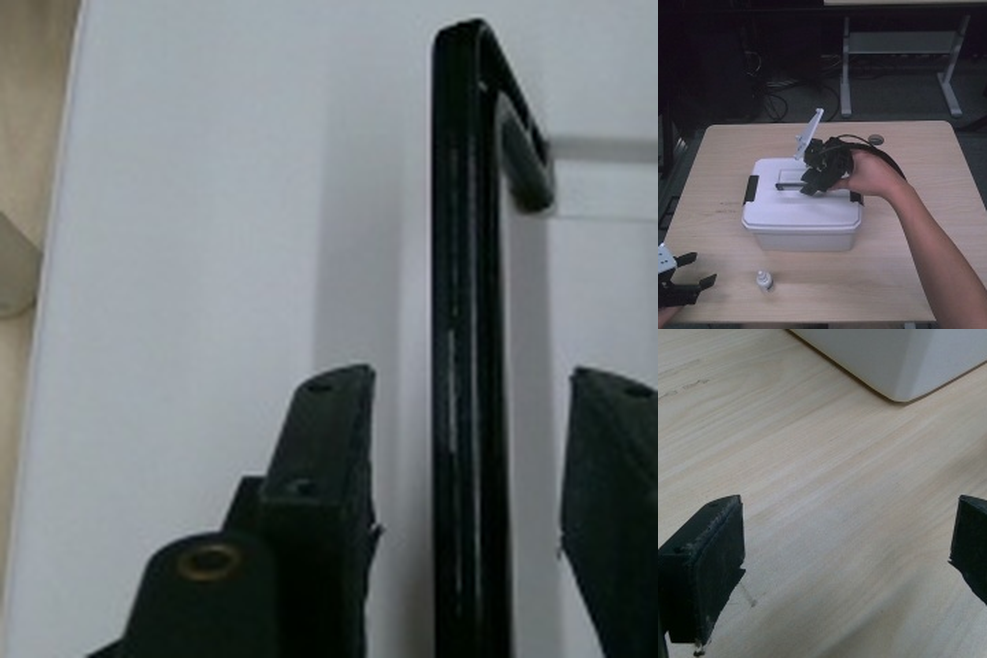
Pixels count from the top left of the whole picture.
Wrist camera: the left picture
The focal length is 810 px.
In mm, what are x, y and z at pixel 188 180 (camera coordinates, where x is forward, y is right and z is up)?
(161, -27, 29)

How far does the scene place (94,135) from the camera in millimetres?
165

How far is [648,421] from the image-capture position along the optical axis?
0.266 feet

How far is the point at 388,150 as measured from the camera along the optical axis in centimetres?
16.1

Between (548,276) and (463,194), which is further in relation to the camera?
(548,276)

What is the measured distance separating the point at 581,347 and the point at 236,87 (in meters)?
0.09

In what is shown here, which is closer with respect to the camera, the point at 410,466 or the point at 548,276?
the point at 410,466

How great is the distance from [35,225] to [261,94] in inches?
6.65

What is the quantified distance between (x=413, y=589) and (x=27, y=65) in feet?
0.93

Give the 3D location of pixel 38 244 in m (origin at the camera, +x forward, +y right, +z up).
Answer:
(0.305, -0.105, 0.031)

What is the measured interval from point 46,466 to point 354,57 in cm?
10.0

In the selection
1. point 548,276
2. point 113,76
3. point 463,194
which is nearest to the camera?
point 463,194

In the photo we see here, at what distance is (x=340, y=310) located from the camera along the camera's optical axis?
0.489 feet

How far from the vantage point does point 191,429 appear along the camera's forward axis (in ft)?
0.46

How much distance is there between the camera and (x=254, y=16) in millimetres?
173

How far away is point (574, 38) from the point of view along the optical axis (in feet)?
0.55

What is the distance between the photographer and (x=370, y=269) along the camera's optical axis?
15.3cm
